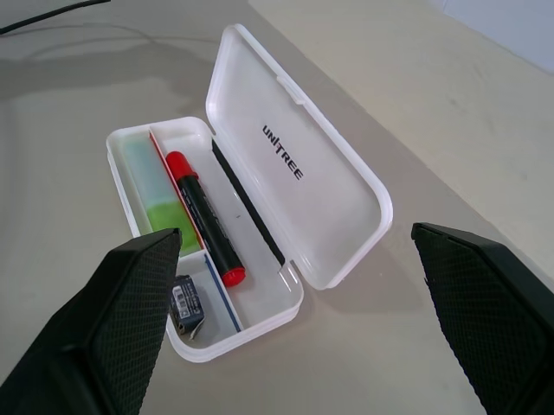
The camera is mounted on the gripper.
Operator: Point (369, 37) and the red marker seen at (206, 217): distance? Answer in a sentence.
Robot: The distance separating point (369, 37) and the red marker seen at (206, 217) is roughly 49.2 cm.
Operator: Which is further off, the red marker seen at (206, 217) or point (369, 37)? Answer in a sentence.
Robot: Of the red marker seen at (206, 217) and point (369, 37), the one farther from the camera is point (369, 37).
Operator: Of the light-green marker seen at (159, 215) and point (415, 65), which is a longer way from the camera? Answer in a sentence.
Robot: Of the light-green marker seen at (159, 215) and point (415, 65), the more remote from the camera is point (415, 65).
